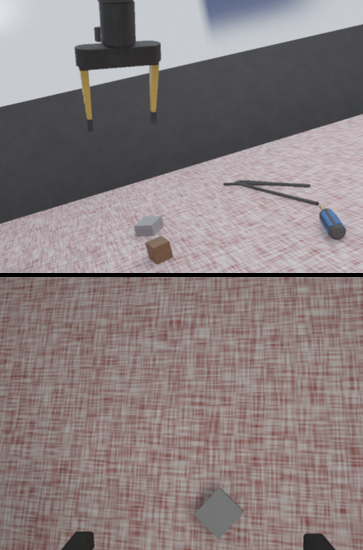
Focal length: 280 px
1. checking depth order, the block at (219,513) or the spot at pixel (323,296) nearer the camera?
block at (219,513)
2. From the camera, how far is the spot at pixel (269,418), in millimetres? Just the number.
303
3. Estimate depth: the spot at pixel (336,514). In millimetres, please. Just the number.
270
4. Quick one: depth of the spot at pixel (304,446), in millimetres? Just the number.
290
5. How much distance separates the camera from the spot at pixel (138,493), in millimetres? Just the number.
312
